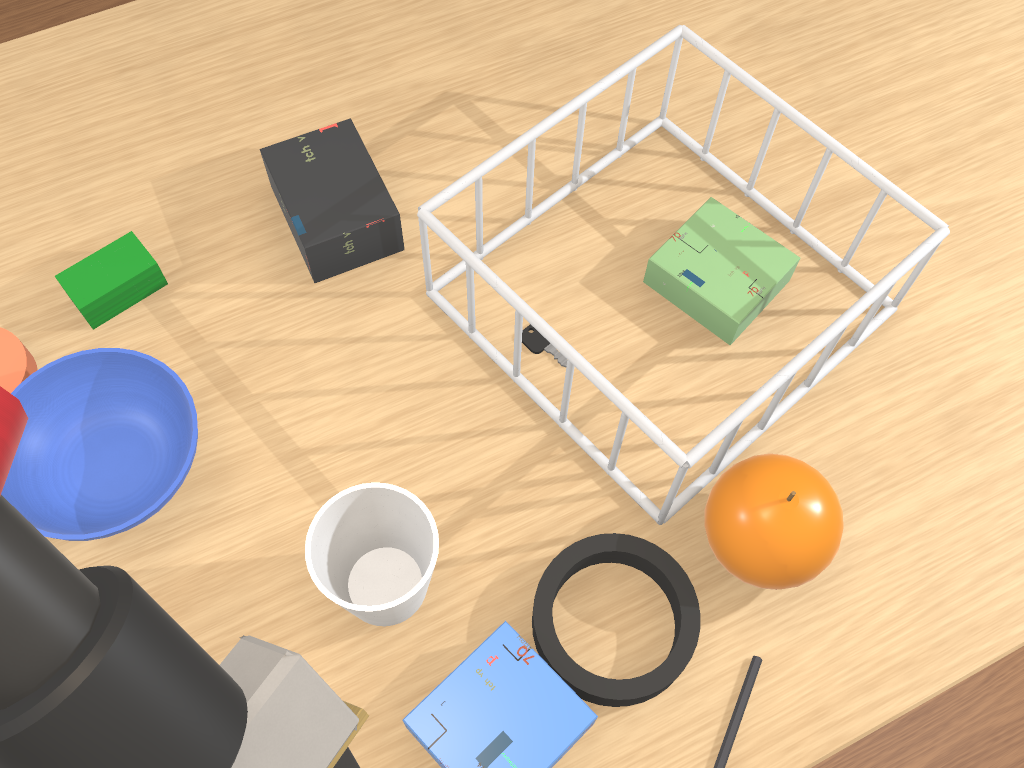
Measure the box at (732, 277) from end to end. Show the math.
Real size ≈ 8.1 cm
Edge pixels: (673, 234), (767, 303)
Size in pixels = sqrt((767 - 673)^2 + (303 - 234)^2) = 117 px
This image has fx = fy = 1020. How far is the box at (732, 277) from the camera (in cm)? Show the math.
Distance = focal length * real size / size in pixels = 1020 * 8.1 / 117 = 70.6 cm
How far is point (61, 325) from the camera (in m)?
0.706
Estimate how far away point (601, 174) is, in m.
0.774
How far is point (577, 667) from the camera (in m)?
0.583
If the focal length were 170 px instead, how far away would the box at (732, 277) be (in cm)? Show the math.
Distance = focal length * real size / size in pixels = 170 * 8.1 / 117 = 11.8 cm
